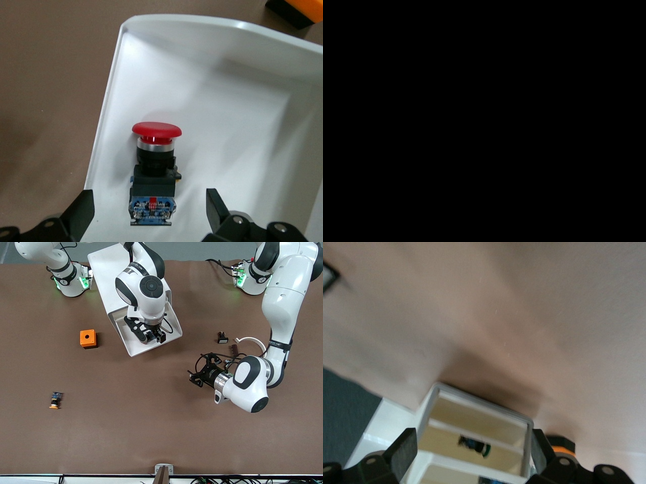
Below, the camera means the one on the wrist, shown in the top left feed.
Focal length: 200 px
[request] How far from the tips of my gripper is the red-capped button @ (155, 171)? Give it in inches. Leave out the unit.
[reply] 1.1
